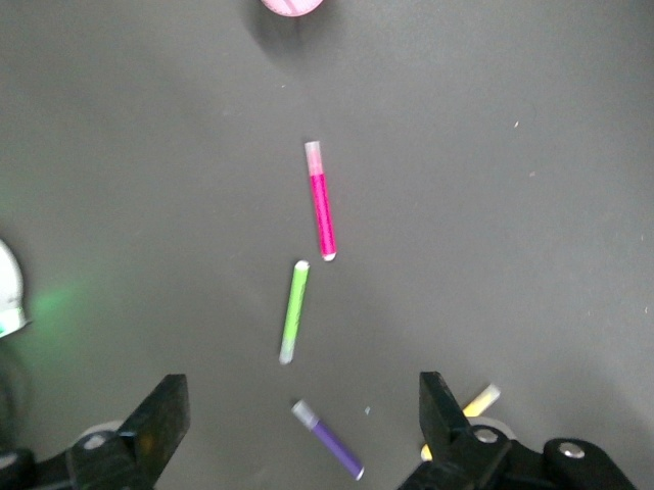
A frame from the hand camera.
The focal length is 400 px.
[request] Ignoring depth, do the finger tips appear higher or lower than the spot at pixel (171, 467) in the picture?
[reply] higher
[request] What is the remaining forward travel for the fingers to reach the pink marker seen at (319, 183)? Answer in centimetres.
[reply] 28.3 cm
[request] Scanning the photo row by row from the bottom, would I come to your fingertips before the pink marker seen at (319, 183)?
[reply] yes
